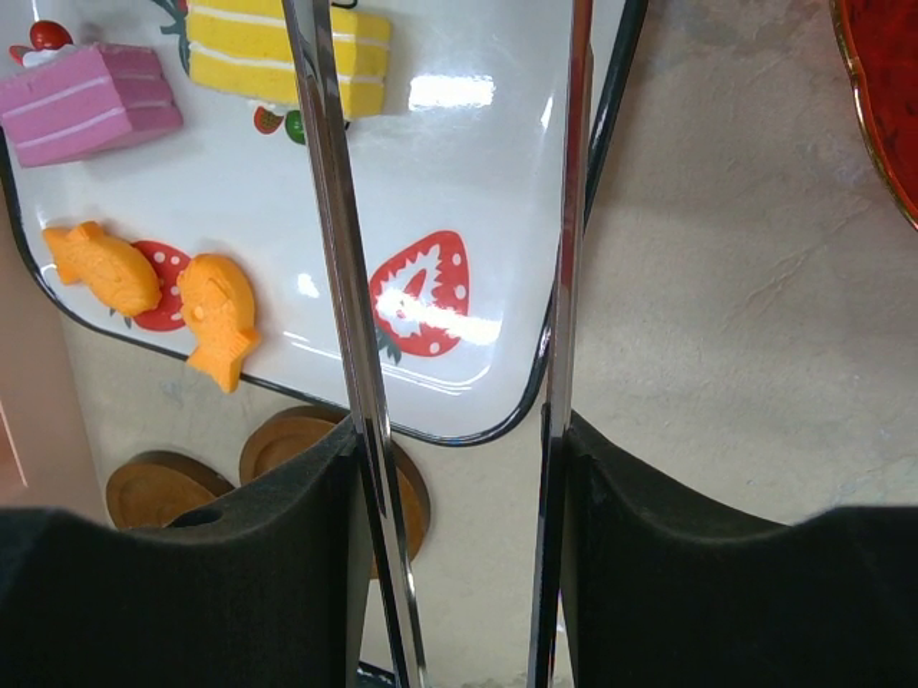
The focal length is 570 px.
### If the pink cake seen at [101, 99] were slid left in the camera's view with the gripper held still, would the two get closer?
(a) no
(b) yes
(a)

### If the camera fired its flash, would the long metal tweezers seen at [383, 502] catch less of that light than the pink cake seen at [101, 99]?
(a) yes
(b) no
(b)

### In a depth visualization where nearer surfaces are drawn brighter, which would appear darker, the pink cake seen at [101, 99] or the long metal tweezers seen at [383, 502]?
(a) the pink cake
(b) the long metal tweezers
(a)

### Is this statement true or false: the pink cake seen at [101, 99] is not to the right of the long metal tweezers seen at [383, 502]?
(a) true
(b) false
(a)

